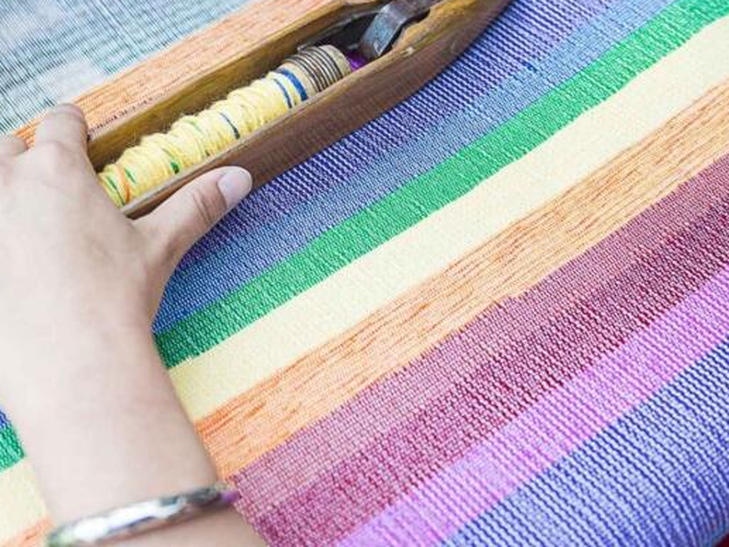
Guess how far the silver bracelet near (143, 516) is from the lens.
The range from the camera to the silver bracelet near (143, 516) is 59.2 cm.

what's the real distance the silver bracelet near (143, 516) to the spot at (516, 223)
Measured point to point, the silver bracelet near (143, 516) and the spot at (516, 223) are 19.6 cm apart.

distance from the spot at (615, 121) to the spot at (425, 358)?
Taking depth into account, the spot at (615, 121) and the spot at (425, 358) are 13.5 cm apart.

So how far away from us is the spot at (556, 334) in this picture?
Along the camera's viewing axis, the spot at (556, 334) is 66.5 cm out.

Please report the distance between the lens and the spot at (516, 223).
The spot at (516, 223) lies at roughly 69.7 cm from the camera.

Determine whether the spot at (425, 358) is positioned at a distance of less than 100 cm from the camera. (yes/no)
Yes

